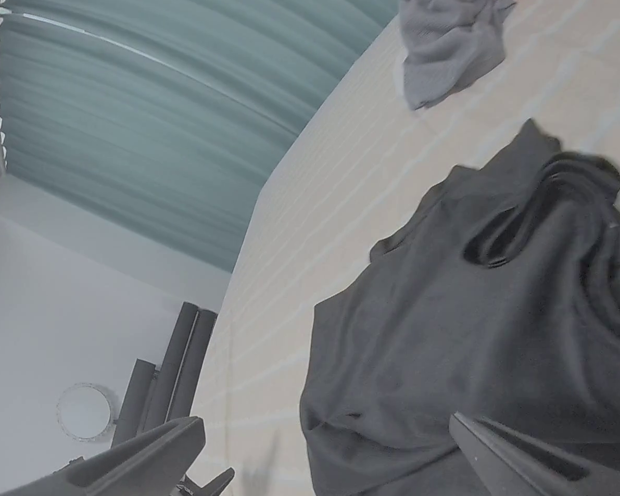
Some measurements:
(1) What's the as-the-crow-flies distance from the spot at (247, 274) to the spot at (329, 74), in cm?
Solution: 123 cm.
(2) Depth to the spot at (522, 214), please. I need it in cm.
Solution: 15 cm.
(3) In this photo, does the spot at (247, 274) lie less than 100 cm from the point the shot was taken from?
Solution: Yes.
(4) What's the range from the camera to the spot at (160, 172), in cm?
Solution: 193 cm.
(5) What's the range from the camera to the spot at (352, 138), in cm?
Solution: 57 cm.
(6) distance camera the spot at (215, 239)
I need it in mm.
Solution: 2442 mm.
